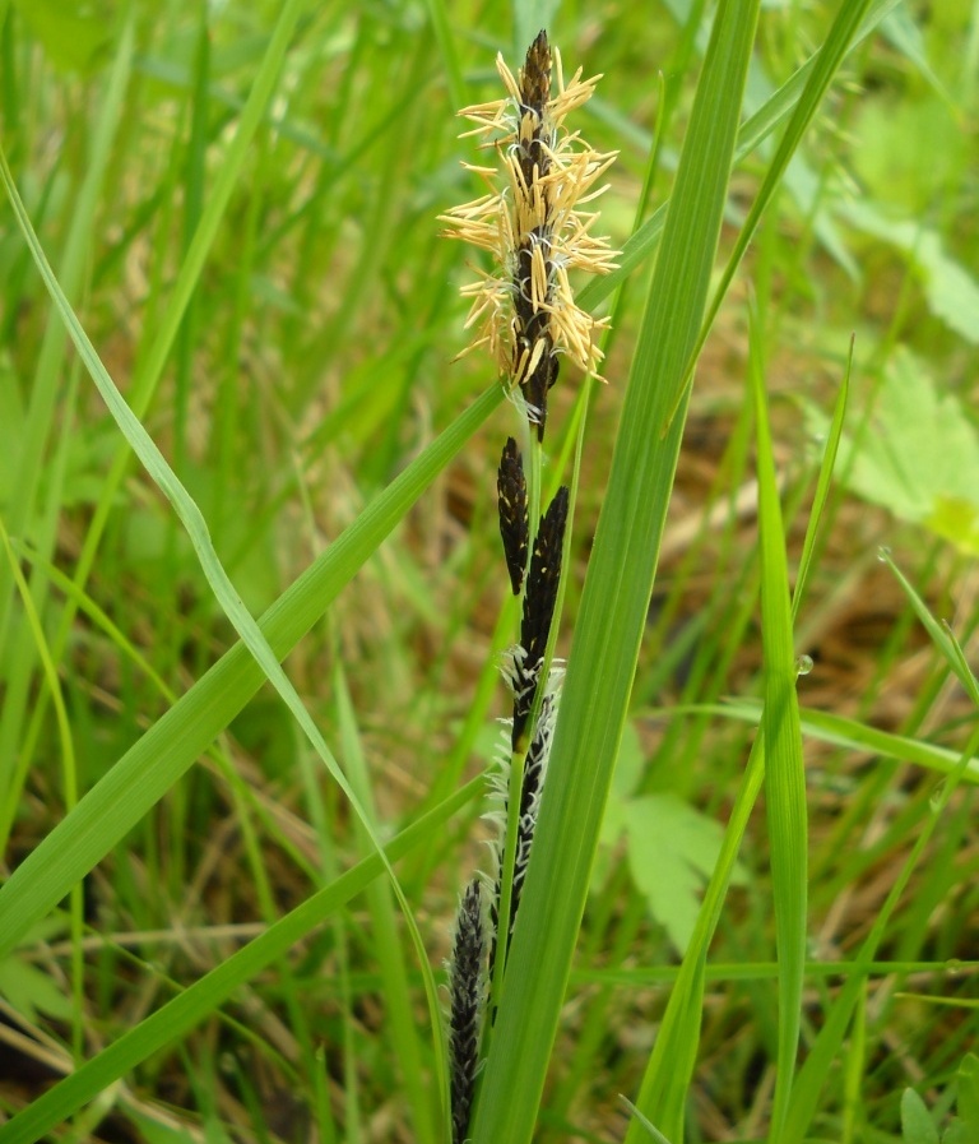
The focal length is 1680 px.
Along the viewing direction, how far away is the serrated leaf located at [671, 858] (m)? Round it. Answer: roughly 0.24 metres
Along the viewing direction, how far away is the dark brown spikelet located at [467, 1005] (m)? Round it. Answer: roughly 0.16 metres
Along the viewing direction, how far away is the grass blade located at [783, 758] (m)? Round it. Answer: roughly 0.16 metres
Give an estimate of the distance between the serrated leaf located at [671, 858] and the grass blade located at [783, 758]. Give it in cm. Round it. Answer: roughly 9 centimetres
